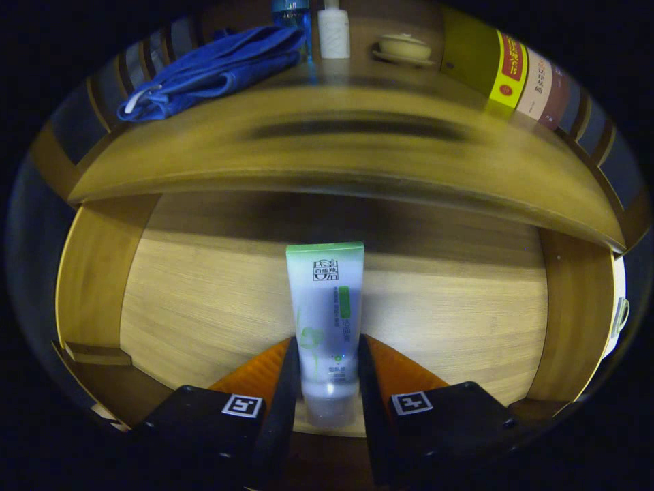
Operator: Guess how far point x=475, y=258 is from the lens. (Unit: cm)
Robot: 19.2 cm
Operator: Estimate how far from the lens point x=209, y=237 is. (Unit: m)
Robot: 0.227 m
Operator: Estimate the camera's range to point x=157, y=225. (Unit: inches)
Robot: 9.7 in
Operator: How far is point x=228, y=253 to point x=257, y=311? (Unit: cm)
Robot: 7.6 cm
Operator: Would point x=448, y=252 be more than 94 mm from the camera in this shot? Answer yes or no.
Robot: yes
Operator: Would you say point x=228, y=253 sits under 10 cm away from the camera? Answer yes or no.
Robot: no
